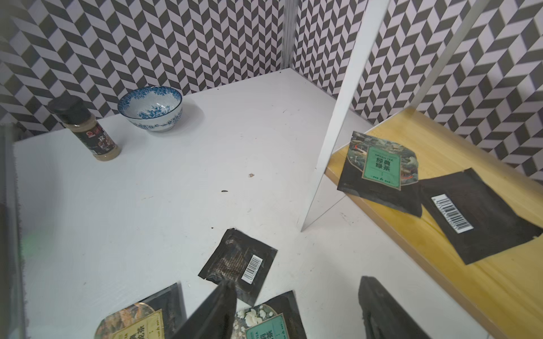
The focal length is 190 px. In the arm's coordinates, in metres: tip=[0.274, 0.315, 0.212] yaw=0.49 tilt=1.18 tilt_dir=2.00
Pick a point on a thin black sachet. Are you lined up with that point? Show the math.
Thin black sachet: at (481, 225)
Going straight down, the gripper lands at: (265, 325)
Gap right in the image ≈ 0.180 m
Gap up in the image ≈ 0.058 m
Image right, in the arm's axes = (cos(yaw), sin(yaw)) = (cos(0.49), sin(0.49)) = (0.882, 0.471)
Image up, in the arm's axes = (-sin(yaw), cos(yaw)) = (-0.471, 0.882)
Move = gap right · image right + gap up · image up = 0.180 · (0.882, 0.471) + 0.058 · (-0.471, 0.882) = (0.131, 0.136) m
Goal = tip + move = (0.274, 0.315) + (0.131, 0.136) = (0.405, 0.451) m
Length of the move = √(0.131² + 0.136²) = 0.189 m
Lined up (within 0.02 m)? 0.189 ≥ 0.02, so no
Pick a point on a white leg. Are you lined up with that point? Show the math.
White leg: at (353, 67)
Going straight down, the gripper lands at: (265, 325)
Gap right in the image ≈ 0.035 m
Gap up in the image ≈ 0.107 m
Image right, in the arm's axes = (cos(yaw), sin(yaw)) = (cos(0.49), sin(0.49)) = (0.882, 0.471)
Image up, in the arm's axes = (-sin(yaw), cos(yaw)) = (-0.471, 0.882)
Move = gap right · image right + gap up · image up = 0.035 · (0.882, 0.471) + 0.107 · (-0.471, 0.882) = (-0.020, 0.111) m
Goal = tip + move = (0.274, 0.315) + (-0.020, 0.111) = (0.254, 0.426) m
Length of the move = √((-0.020)² + 0.111²) = 0.113 m
Lined up (within 0.02 m)? 0.113 ≥ 0.02, so no
